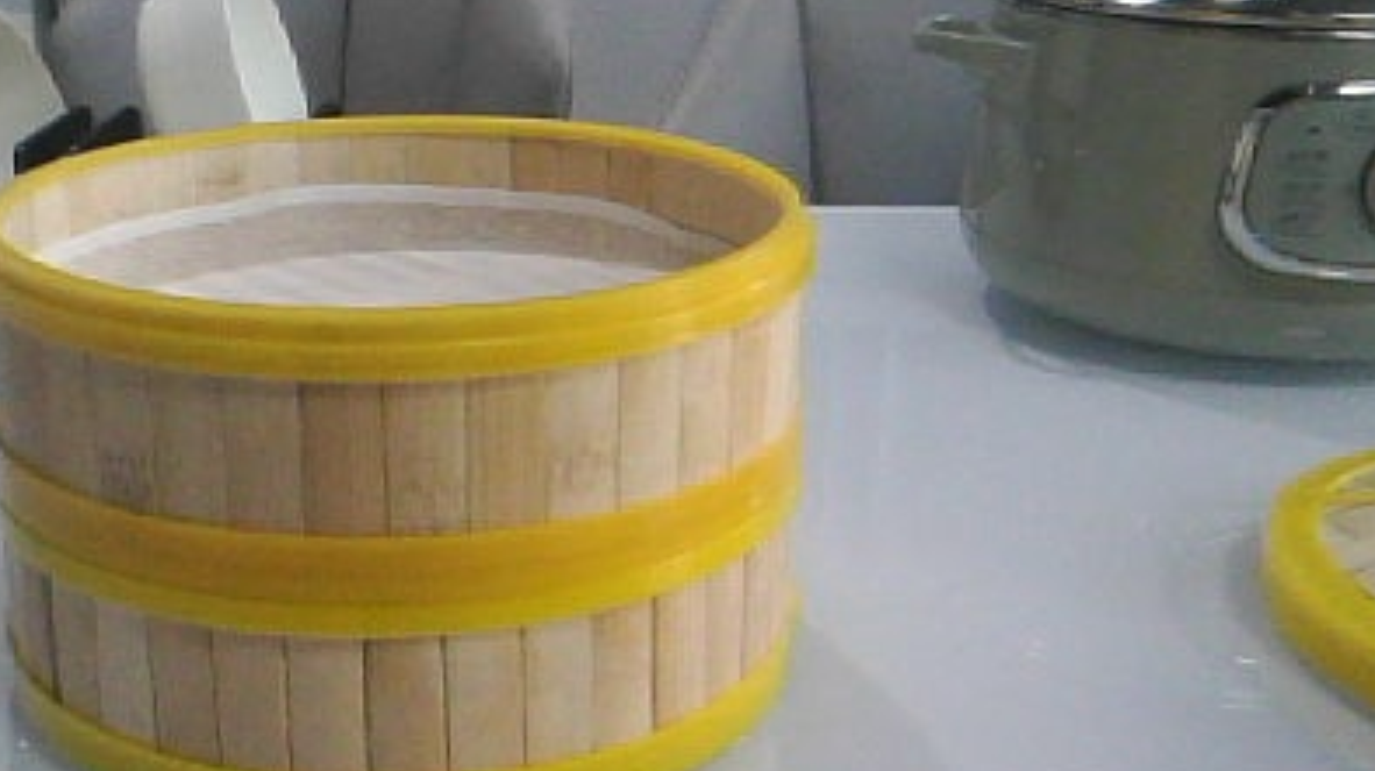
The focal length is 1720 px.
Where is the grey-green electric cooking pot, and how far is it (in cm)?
(1181, 193), 65.9 cm
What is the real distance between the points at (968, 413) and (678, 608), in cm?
29.9
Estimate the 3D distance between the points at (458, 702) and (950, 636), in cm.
17.9
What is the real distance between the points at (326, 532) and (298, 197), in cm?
21.0
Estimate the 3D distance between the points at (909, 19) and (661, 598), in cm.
80.0
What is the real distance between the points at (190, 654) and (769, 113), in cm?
76.1
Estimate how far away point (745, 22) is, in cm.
107.3
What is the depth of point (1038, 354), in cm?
73.3
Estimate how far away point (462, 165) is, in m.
0.56
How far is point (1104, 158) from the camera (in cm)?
67.6
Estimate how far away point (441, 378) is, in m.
0.36
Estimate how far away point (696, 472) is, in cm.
39.8
